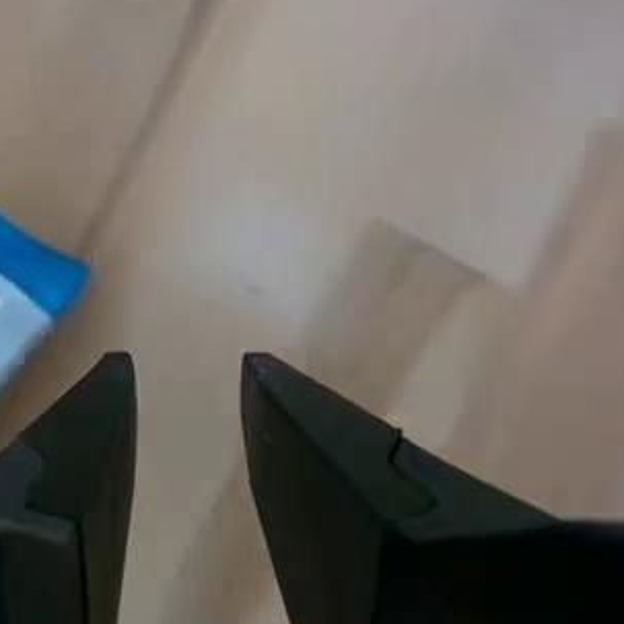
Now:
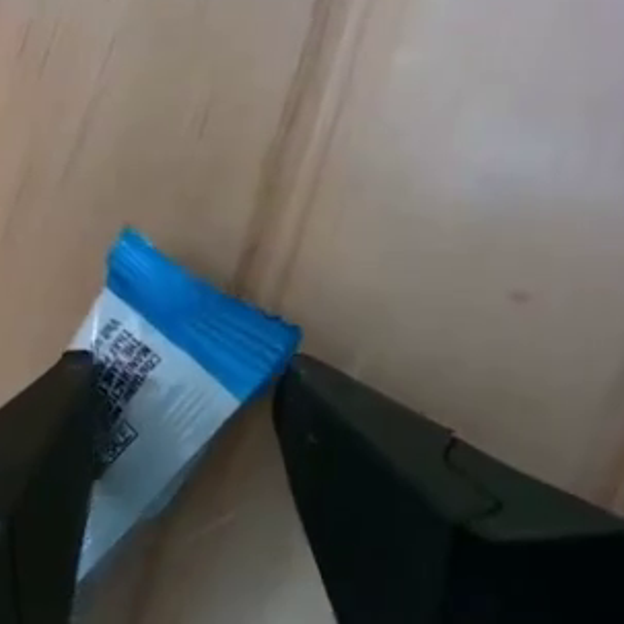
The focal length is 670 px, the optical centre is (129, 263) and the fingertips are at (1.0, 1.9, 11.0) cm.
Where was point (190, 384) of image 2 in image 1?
[11, 303]
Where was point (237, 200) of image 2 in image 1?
[90, 186]
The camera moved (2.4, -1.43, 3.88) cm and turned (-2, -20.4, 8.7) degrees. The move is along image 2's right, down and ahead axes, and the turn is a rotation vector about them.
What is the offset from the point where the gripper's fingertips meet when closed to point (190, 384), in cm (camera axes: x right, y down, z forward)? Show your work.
Match in image 1: (11, 303)
Lens distortion: small
Corrected for the turn = (11, 303) rotated by (2, 20.4, -8.7) degrees = (257, 279)
Parallax in y = 279 - 384 = -105 px
Pixels from centre = 279 - 263 = 16 px
Depth = (focal length × move down - pixels from centre × move ahead) / parallax = (670 × (-1.43) - 16 × 3.88) / (-105) = (-958.1 - 62.08) / (-105) = -1020.18 / (-105) = 9.7 cm
Right of the camera = (x - centre x) × depth / focal length = (190 - 129) × 9.7 / 670 = 0.9 cm
Down from the camera = (y - centre y) × depth / focal length = (384 - 263) × 9.7 / 670 = 1.8 cm
From the fingertips = (right, down, depth) - fingertips = (0.9, 1.8, 9.7) - (1.0, 1.9, 11.0) = (-0.1, -0.1, -1.3) cm
Would the fingertips close on that exact spot? yes
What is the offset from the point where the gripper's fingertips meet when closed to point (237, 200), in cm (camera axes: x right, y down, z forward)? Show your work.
Match in image 1: (90, 186)
Lens distortion: small
Corrected for the turn = (90, 186) rotated by (2, 20.4, -8.7) degrees = (320, 147)
Parallax in x = 320 - 237 = 83 px
Pixels from centre = 320 - 129 = 191 px
Depth = (focal length × move right - pixels from centre × move ahead) / parallax = (670 × 2.4 - 191 × 3.88) / 83 = (1608 - 741.08) / 83 = 866.92 / 83 = 10.4 cm
Right of the camera = (x - centre x) × depth / focal length = (237 - 129) × 10.4 / 670 = 1.7 cm
Down from the camera = (y - centre y) × depth / focal length = (200 - 263) × 10.4 / 670 = -1.0 cm
From the fingertips = (right, down, depth) - fingertips = (1.7, -1.0, 10.4) - (1.0, 1.9, 11.0) = (0.7, -2.9, -0.6) cm
Would the fingertips close on that exact spot? no
